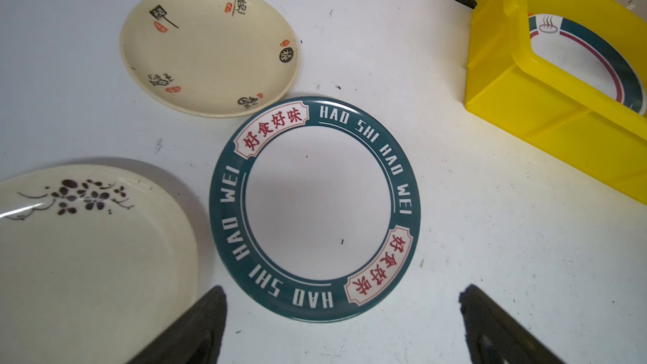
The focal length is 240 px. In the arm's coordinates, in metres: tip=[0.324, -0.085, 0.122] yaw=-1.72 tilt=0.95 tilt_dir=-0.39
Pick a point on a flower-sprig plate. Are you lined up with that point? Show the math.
Flower-sprig plate: pixel (92, 247)
Spot straight below the gripper: (300, 290)
Error right in the image: about -0.140 m
Error up in the image: about 0.025 m
Image right, in the arm's axes = (cos(yaw), sin(yaw)) = (cos(-1.72), sin(-1.72)) = (-0.149, -0.989)
Image up, in the arm's axes = (-sin(yaw), cos(yaw)) = (0.989, -0.149)
Move = error right * image right + error up * image up = -0.140 * (-0.149, -0.989) + 0.025 * (0.989, -0.149) = (0.046, 0.135) m
Goal = tip + move = (0.324, -0.085) + (0.046, 0.135) = (0.370, 0.050) m
Distance to move = sqrt(0.046^2 + 0.135^2) = 0.143 m
Lined up (within 0.02 m)? 0.143 >= 0.02, so no
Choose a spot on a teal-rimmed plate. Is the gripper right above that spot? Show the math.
Teal-rimmed plate: pixel (315, 207)
Spot straight below the gripper: (300, 290)
Error right in the image: about 0.011 m
Error up in the image: about 0.062 m
Image right, in the arm's axes = (cos(yaw), sin(yaw)) = (cos(-1.72), sin(-1.72)) = (-0.149, -0.989)
Image up, in the arm's axes = (-sin(yaw), cos(yaw)) = (0.989, -0.149)
Move = error right * image right + error up * image up = 0.011 * (-0.149, -0.989) + 0.062 * (0.989, -0.149) = (0.060, -0.020) m
Goal = tip + move = (0.324, -0.085) + (0.060, -0.020) = (0.384, -0.105) m
Distance to move = sqrt(0.060^2 + (-0.020)^2) = 0.063 m
Lined up (within 0.02 m)? 0.063 >= 0.02, so no
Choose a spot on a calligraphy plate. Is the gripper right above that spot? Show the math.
Calligraphy plate: pixel (208, 49)
Spot straight below the gripper: (300, 290)
Error right in the image: about -0.104 m
Error up in the image: about 0.201 m
Image right, in the arm's axes = (cos(yaw), sin(yaw)) = (cos(-1.72), sin(-1.72)) = (-0.149, -0.989)
Image up, in the arm's axes = (-sin(yaw), cos(yaw)) = (0.989, -0.149)
Move = error right * image right + error up * image up = -0.104 * (-0.149, -0.989) + 0.201 * (0.989, -0.149) = (0.214, 0.073) m
Goal = tip + move = (0.324, -0.085) + (0.214, 0.073) = (0.538, -0.012) m
Distance to move = sqrt(0.214^2 + 0.073^2) = 0.226 m
Lined up (within 0.02 m)? 0.226 >= 0.02, so no
